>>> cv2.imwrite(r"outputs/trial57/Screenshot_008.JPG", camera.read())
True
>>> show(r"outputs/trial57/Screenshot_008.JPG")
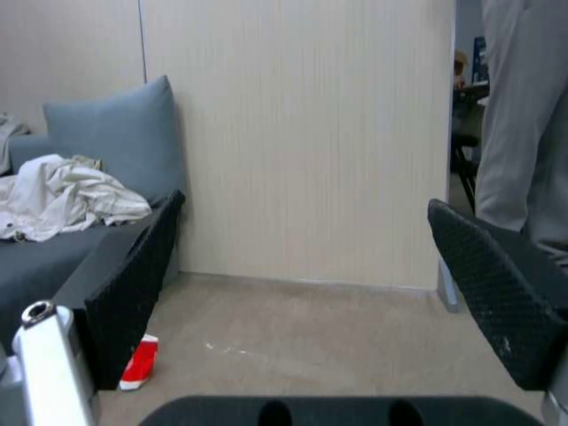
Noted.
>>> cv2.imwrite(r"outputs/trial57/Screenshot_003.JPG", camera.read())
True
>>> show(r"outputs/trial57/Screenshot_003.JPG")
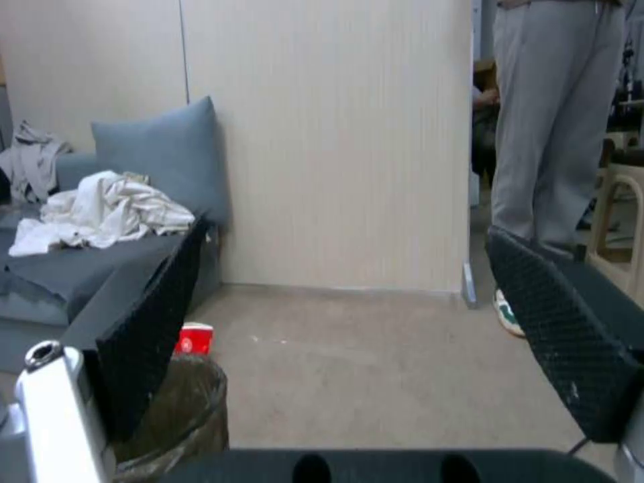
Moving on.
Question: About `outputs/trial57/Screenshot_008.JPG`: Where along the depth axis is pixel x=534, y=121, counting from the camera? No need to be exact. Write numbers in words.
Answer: seventy-nine centimetres

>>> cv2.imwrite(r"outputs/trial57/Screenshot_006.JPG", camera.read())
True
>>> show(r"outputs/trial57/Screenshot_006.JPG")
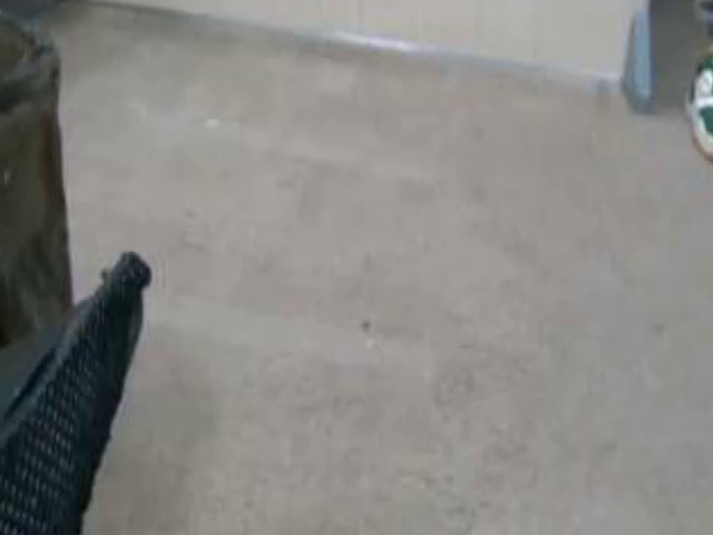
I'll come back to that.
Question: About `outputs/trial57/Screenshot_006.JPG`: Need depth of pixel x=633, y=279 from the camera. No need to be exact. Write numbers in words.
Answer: eighty-four centimetres

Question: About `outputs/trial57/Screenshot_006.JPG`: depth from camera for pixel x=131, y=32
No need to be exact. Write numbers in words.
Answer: one hundred forty-five centimetres

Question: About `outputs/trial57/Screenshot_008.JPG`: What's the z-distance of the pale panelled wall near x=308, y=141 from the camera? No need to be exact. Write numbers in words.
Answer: one hundred fifteen centimetres

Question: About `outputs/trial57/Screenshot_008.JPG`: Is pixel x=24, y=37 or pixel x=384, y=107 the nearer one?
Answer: pixel x=384, y=107

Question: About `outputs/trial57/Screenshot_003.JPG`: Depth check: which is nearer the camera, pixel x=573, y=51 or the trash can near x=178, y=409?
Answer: the trash can near x=178, y=409

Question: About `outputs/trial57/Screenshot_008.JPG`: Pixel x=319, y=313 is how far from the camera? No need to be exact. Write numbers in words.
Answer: one hundred six centimetres

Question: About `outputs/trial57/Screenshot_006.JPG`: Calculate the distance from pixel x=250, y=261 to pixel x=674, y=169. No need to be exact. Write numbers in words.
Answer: sixty-six centimetres

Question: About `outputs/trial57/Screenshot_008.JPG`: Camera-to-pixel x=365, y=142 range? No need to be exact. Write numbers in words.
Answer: one hundred ten centimetres

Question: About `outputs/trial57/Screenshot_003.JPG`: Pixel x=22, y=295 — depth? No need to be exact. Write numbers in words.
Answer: ninety-seven centimetres

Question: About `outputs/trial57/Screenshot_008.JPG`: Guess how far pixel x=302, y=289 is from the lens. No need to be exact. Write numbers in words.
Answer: one hundred twenty-two centimetres

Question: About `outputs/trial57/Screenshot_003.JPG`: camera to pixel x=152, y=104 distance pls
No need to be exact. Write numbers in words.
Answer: one hundred fifty-nine centimetres

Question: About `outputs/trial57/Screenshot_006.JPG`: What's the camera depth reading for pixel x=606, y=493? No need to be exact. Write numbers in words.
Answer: fifty-seven centimetres

